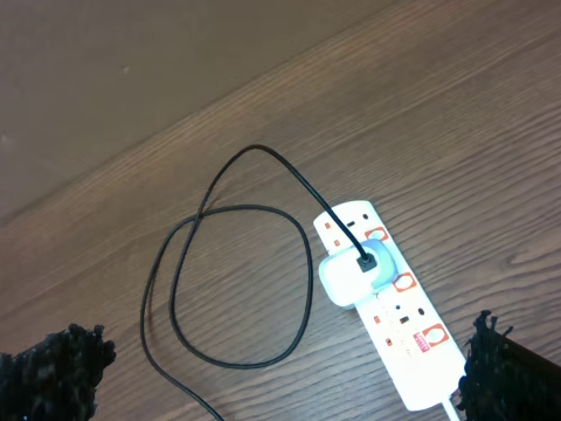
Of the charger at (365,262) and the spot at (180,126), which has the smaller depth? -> The charger at (365,262)
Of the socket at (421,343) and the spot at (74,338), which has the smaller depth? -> The spot at (74,338)
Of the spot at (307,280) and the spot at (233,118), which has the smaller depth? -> The spot at (307,280)
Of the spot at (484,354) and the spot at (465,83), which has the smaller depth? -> The spot at (484,354)
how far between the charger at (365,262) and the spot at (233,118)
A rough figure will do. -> Around 307 mm
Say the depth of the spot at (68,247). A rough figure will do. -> Around 554 mm
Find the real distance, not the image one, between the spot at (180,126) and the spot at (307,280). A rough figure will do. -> Around 311 mm
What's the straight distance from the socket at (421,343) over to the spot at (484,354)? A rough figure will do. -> Around 276 mm
